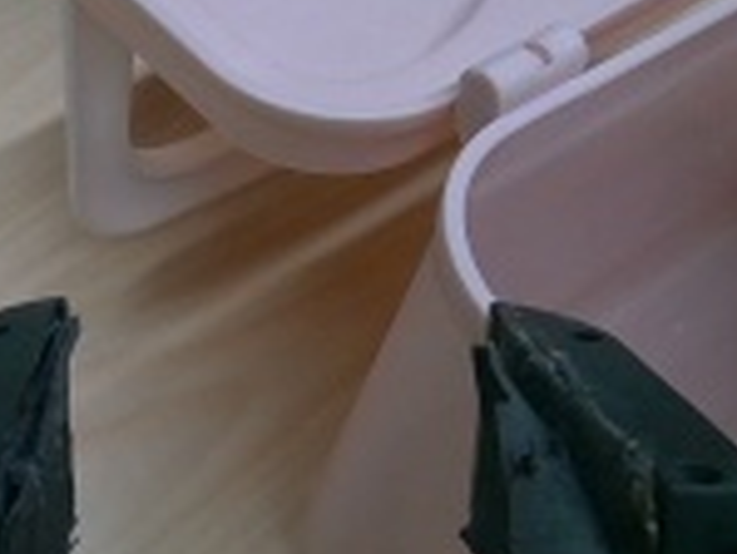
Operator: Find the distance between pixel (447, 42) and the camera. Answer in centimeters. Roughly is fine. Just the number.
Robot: 20
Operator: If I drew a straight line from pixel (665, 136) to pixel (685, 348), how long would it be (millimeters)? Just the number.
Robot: 102
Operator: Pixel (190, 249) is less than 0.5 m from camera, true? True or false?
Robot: True
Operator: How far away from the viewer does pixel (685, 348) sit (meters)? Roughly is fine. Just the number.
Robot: 0.31
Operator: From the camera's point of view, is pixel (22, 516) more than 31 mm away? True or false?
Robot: True
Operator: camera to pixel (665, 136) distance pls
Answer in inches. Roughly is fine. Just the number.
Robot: 9
